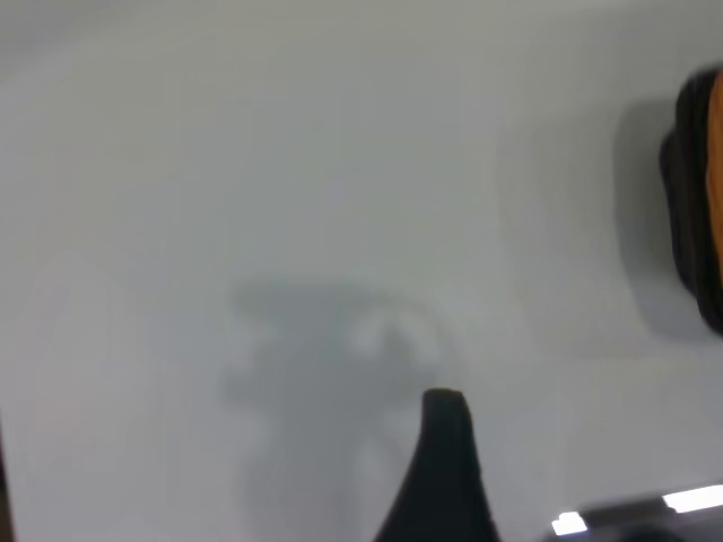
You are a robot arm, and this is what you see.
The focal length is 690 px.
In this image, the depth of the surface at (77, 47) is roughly 58 cm.
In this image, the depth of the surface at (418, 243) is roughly 57 cm.
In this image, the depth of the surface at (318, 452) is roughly 56 cm.
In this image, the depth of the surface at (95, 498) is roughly 56 cm.
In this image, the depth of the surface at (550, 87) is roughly 58 cm.
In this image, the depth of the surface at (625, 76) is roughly 58 cm.
